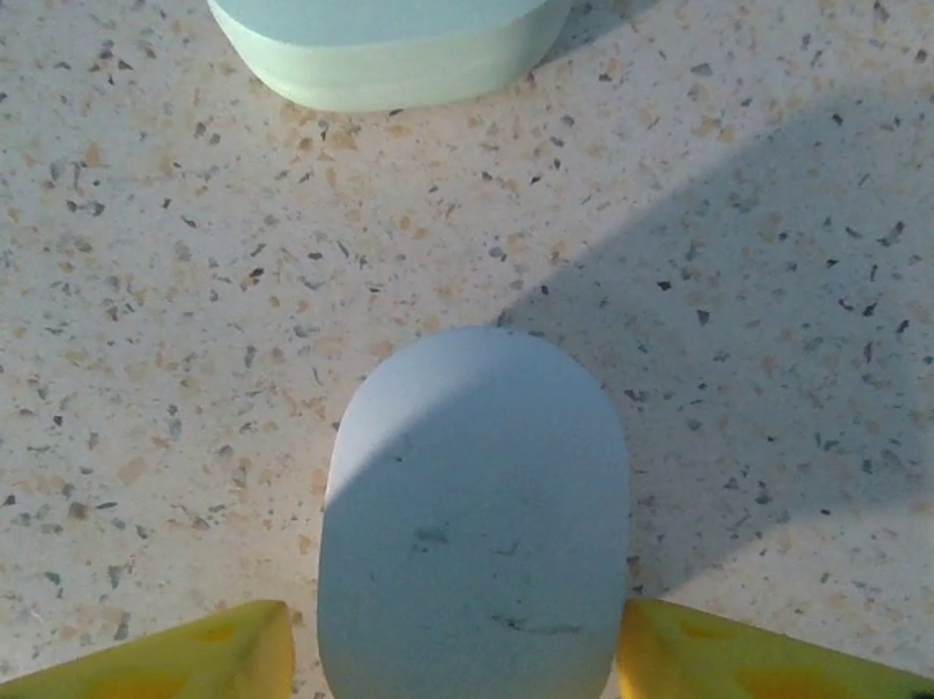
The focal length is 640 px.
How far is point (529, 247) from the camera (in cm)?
11.1
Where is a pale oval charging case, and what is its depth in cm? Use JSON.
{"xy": [332, 56], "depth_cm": 9.3}
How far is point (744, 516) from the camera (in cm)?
10.8
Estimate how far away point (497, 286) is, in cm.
11.1
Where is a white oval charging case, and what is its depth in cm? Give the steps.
Pixel: (472, 553)
Endpoints: (323, 544), (623, 560)
Span in pixels = √((623 - 323)² + (560 - 544)²) = 300 px
Physical span ≈ 3.9 cm
Distance from the camera = focal length · physical span / span in pixels = 640 · 3.9 / 300 = 8.3 cm
